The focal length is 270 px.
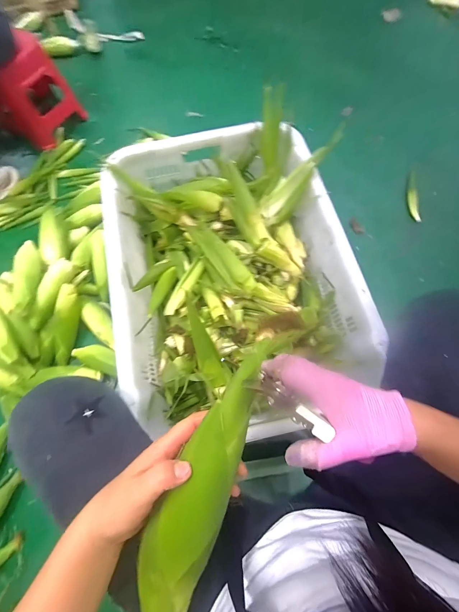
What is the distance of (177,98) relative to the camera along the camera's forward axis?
1346 mm

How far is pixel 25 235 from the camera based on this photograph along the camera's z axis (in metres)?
1.00

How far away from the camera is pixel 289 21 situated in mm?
1563

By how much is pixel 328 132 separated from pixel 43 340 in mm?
1470

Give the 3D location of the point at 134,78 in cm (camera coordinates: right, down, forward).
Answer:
(-47.4, -113.6, 132.4)

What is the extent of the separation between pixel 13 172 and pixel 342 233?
1253 millimetres

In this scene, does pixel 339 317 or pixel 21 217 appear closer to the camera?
pixel 339 317

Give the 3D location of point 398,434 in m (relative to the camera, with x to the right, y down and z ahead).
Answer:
(0.149, 0.114, 0.235)

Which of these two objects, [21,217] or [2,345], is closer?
[2,345]

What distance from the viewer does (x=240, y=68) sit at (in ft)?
4.43

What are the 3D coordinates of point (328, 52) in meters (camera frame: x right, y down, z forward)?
(0.568, -1.453, 1.523)

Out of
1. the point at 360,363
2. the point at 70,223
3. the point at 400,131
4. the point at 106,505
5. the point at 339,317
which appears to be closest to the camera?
the point at 106,505

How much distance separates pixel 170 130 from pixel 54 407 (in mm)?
1418

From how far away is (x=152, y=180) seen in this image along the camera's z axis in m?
0.70

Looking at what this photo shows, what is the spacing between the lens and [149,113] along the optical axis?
126.8 cm

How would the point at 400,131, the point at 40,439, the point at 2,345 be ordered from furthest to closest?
the point at 400,131
the point at 2,345
the point at 40,439

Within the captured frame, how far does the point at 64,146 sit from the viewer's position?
109.6 cm

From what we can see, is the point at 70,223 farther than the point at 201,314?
Yes

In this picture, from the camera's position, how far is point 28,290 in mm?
772

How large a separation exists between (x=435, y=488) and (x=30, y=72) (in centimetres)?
157.4

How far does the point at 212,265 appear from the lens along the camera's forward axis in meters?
0.62

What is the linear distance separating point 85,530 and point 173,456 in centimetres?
9.7

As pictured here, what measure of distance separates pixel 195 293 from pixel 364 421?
0.50 meters
